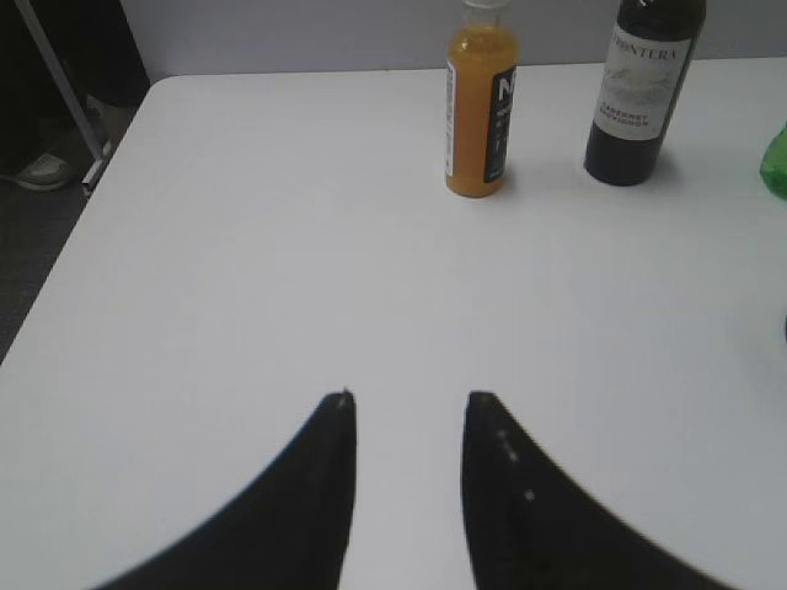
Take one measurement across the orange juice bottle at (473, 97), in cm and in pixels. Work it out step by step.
Physical size ≈ 4.9 cm
Edge pixels: (446, 96), (511, 100)
Size in pixels = √((511 − 446)² + (100 − 96)²) = 65 px
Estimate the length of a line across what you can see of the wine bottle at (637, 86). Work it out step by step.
Physical size ≈ 5.6 cm
Edge pixels: (603, 77), (677, 98)
Size in pixels = √((677 − 603)² + (98 − 77)²) = 77 px
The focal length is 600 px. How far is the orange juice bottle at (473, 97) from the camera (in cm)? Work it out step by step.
Depth = focal length × physical size ÷ size in pixels = 600 × 4.9 ÷ 65 = 45.2 cm
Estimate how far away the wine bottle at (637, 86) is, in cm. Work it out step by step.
Depth = focal length × physical size ÷ size in pixels = 600 × 5.6 ÷ 77 = 43.6 cm
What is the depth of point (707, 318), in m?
0.41
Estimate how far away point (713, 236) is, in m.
0.47
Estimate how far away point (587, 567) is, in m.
0.06
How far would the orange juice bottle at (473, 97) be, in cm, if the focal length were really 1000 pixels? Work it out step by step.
Depth = focal length × physical size ÷ size in pixels = 1000 × 4.9 ÷ 65 = 75.4 cm
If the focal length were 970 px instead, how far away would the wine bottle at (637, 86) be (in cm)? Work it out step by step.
Depth = focal length × physical size ÷ size in pixels = 970 × 5.6 ÷ 77 = 70.5 cm
